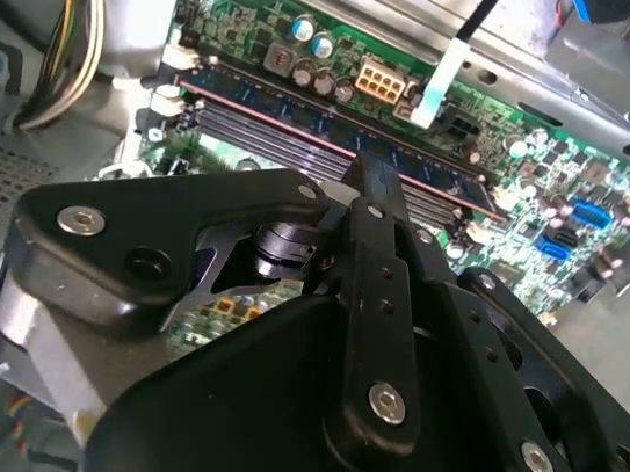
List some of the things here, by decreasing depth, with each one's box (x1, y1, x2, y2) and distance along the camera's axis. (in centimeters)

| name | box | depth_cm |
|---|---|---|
| green motherboard | [166, 281, 302, 360] | 26.9 |
| white flat connector | [411, 38, 471, 130] | 17.8 |

